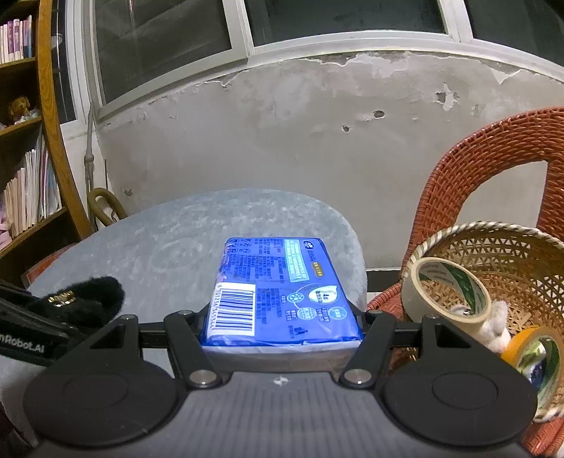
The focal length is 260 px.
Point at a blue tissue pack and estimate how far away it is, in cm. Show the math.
Pixel: (279, 293)
Endpoints: (213, 294), (343, 291)
Size in the image = √((343 - 213)² + (294 - 291)²) = 130 px
True size ≈ 5.5 cm
Depth = focal length · true size / size in the image = 260 · 5.5 / 130 = 11.0 cm
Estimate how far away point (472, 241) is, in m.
0.30
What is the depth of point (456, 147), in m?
0.39
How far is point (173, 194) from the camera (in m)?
1.05
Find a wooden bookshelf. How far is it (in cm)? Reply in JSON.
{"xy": [61, 226], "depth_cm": 76.5}
